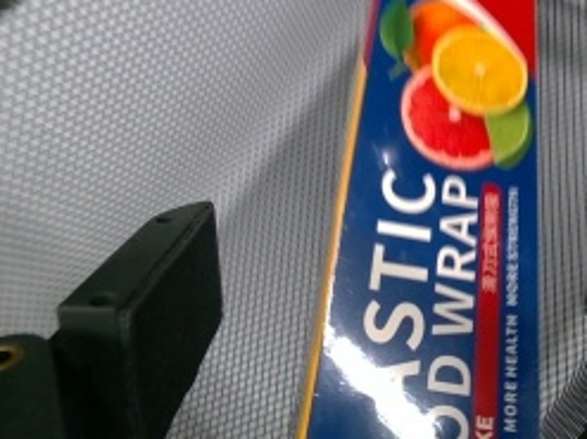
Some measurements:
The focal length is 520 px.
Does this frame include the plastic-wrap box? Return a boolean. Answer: True
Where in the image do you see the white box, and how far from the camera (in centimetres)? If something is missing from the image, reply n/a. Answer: n/a
